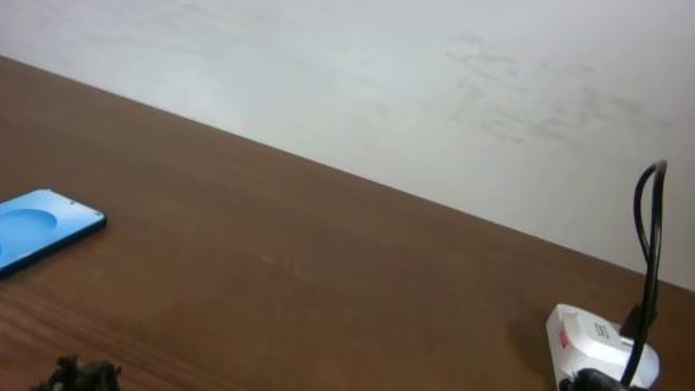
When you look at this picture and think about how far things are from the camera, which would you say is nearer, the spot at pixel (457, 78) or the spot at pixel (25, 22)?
the spot at pixel (457, 78)

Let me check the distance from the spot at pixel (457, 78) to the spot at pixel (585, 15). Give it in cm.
14.9 centimeters

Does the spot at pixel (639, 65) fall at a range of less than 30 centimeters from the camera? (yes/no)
no

